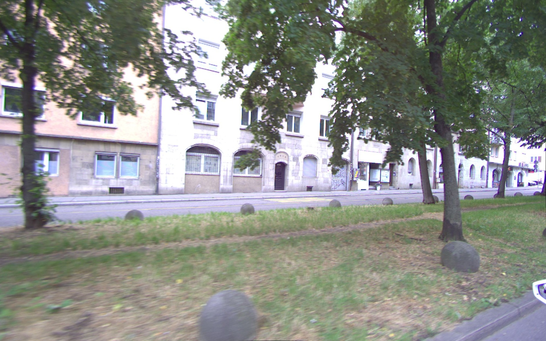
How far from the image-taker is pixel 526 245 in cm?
558

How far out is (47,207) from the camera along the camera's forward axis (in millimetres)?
6298

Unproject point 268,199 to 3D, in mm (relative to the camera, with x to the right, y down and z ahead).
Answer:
(-362, 1404, 15191)

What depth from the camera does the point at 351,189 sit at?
23.4 meters

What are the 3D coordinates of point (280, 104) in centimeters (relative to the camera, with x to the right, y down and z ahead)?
(15, -164, 707)

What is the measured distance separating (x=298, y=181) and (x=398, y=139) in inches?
644

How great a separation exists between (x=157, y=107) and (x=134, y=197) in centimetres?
565

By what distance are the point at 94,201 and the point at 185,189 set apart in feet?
18.2

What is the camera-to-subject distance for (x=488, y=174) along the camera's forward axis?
4011 centimetres

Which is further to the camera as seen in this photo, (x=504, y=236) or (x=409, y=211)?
(x=409, y=211)

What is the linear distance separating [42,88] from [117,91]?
148cm

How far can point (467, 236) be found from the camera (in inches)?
237

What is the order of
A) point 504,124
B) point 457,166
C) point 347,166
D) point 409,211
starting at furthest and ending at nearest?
point 457,166 → point 347,166 → point 504,124 → point 409,211

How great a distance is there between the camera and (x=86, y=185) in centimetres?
1499

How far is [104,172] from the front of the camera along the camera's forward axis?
15.6 meters

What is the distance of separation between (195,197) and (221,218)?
7.99 meters

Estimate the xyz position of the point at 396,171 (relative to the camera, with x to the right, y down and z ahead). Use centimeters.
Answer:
(1241, -9, 2855)

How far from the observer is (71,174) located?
14.7m

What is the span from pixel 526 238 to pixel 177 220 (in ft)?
26.2

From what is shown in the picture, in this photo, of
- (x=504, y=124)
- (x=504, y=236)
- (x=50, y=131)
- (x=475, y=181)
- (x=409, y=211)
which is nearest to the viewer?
(x=504, y=236)

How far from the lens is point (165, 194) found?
1594 centimetres

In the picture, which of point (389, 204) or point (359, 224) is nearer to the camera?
point (359, 224)

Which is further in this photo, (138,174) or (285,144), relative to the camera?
(285,144)
